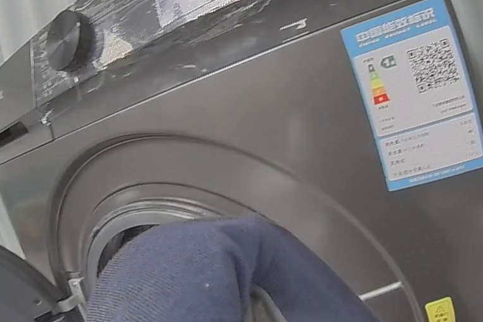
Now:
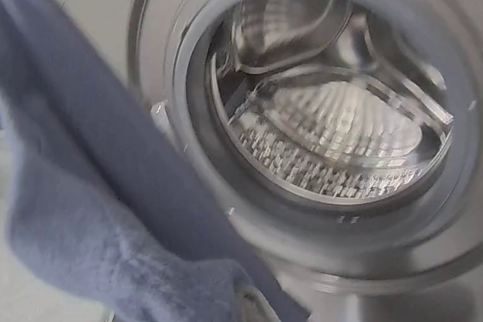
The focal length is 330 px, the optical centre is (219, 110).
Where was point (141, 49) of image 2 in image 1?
[61, 233]
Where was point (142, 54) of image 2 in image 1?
[62, 238]
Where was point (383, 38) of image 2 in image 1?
hidden
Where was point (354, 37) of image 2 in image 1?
hidden
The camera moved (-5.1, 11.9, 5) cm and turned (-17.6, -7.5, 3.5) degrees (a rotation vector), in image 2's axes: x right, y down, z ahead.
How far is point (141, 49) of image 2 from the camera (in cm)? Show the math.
Match in image 1: (61, 233)
Lens distortion: too large to triangulate
Depth ≈ 40.2 cm
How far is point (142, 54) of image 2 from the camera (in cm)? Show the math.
Match in image 1: (62, 238)
Lens distortion: too large to triangulate
Depth ≈ 40.4 cm
